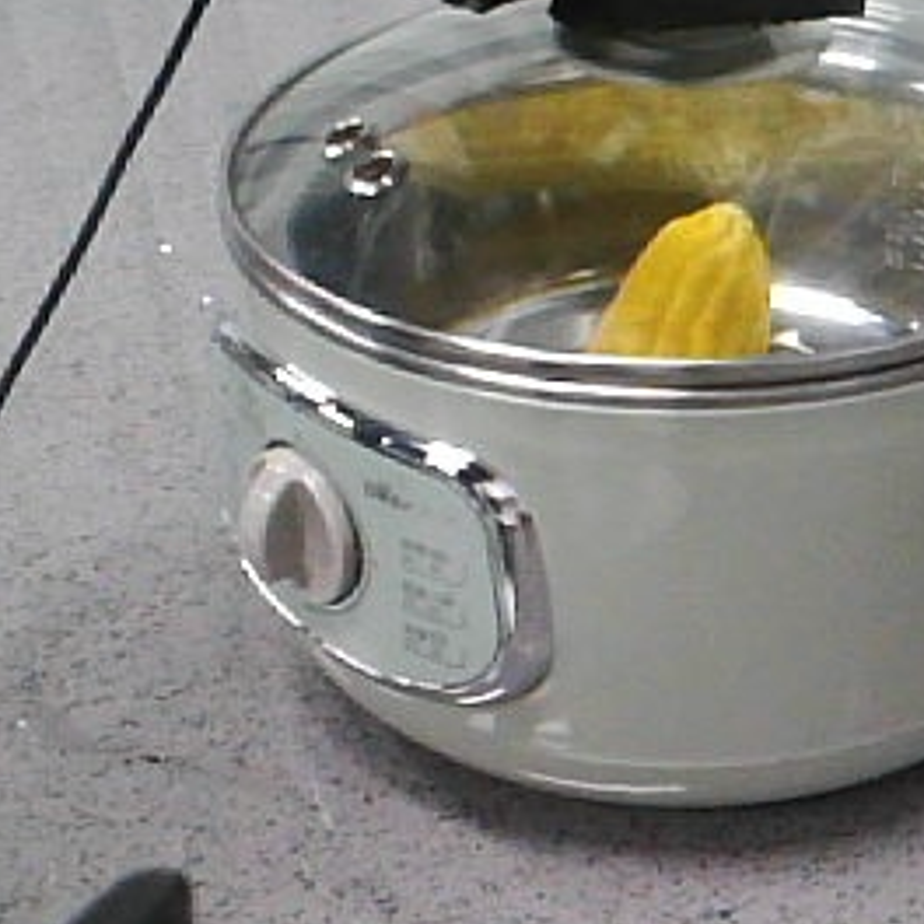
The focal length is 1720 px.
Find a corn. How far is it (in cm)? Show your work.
Pixel: (694, 295)
Edge pixels: (624, 281), (768, 281)
Size in pixels = 768 - 624 = 144 px
Physical size ≈ 4.1 cm
Depth = focal length * physical size / size in pixels = 1720 * 4.1 / 144 = 49.0 cm
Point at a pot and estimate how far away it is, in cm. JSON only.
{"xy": [663, 582], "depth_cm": 37.0}
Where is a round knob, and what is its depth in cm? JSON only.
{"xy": [295, 533], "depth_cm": 40.2}
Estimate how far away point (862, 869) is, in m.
0.424
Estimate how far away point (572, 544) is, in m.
0.367
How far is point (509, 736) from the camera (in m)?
0.401
